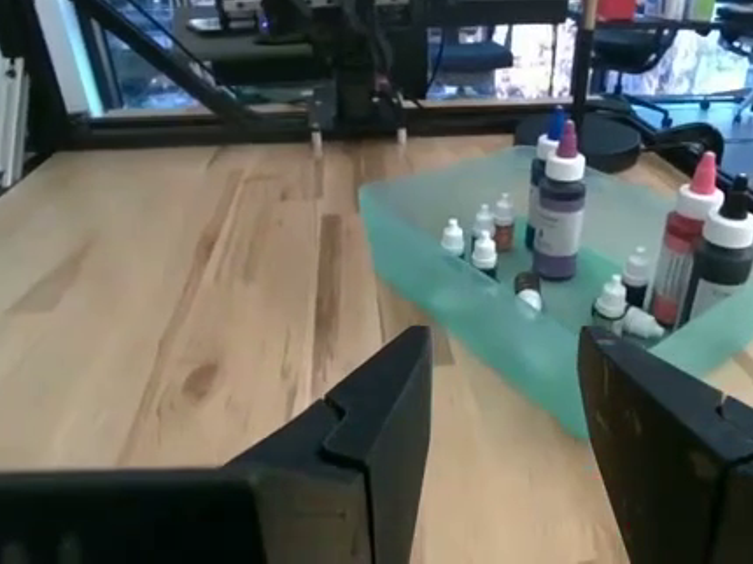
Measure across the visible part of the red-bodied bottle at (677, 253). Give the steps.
Real size ≈ 11.3 cm
Edges: (655, 316), (714, 155)
Apparent size = √((714 − 655)² + (316 − 155)²) = 171 px
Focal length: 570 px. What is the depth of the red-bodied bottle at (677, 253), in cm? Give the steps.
Depth = focal length × real size ÷ apparent size = 570 × 11.3 ÷ 171 = 37.7 cm
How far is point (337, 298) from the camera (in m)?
0.419
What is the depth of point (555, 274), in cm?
43.9
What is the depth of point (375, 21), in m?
0.563
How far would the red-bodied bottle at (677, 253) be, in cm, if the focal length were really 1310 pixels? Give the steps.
Depth = focal length × real size ÷ apparent size = 1310 × 11.3 ÷ 171 = 86.6 cm
